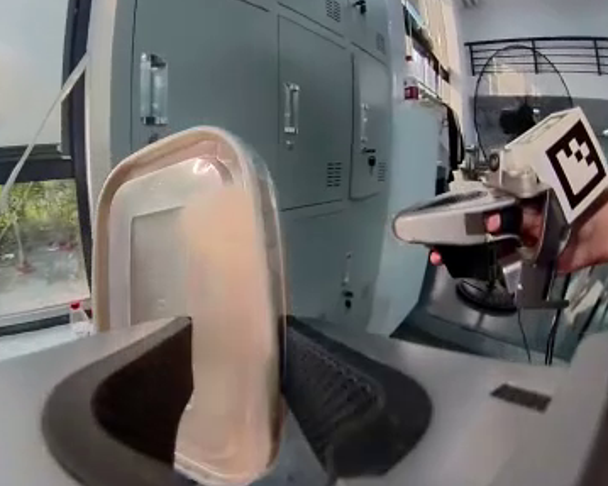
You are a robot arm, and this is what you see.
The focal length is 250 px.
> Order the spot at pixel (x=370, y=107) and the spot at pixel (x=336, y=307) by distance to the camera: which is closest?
spot at pixel (x=370, y=107)
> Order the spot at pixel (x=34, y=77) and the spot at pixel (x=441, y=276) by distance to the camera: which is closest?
spot at pixel (x=34, y=77)
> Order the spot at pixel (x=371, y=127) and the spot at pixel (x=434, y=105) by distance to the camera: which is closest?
spot at pixel (x=371, y=127)
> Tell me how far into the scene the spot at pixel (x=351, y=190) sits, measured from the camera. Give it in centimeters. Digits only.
75.5
